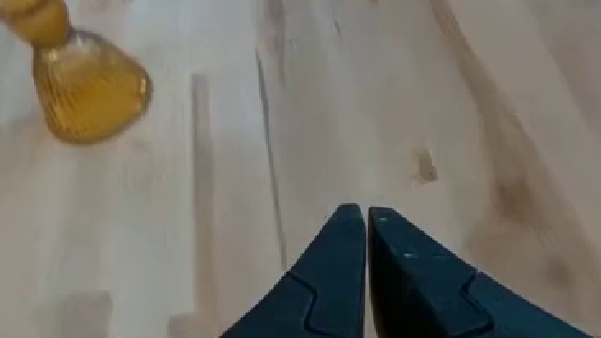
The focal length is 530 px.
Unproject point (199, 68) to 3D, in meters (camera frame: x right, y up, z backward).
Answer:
(-0.065, 0.066, -0.349)

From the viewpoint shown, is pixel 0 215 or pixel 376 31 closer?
pixel 0 215

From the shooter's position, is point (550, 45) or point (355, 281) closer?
point (355, 281)

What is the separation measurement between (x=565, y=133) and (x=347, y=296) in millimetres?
254

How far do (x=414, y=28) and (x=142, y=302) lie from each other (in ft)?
0.75

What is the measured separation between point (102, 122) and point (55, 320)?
0.12 m

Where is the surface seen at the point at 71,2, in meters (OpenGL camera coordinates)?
(-0.173, 0.126, -0.407)

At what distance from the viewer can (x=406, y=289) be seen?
7.8 cm

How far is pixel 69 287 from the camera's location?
11.04 inches

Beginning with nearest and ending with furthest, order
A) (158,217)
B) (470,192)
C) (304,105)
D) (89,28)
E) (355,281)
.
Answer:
(355,281), (470,192), (158,217), (304,105), (89,28)

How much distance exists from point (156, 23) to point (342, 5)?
0.431 ft

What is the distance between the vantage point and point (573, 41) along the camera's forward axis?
313 millimetres

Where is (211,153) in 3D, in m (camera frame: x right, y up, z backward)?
(-0.051, 0.009, -0.311)

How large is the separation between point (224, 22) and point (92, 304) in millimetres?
200

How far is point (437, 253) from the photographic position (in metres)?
0.08

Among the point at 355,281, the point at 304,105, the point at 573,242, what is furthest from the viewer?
the point at 304,105

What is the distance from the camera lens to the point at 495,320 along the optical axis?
0.06 metres

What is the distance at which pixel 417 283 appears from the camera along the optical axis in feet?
0.24

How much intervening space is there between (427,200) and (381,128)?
52 mm

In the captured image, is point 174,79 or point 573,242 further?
point 174,79

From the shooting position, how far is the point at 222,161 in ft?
1.01

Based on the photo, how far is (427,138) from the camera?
0.963 ft

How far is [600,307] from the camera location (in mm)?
233
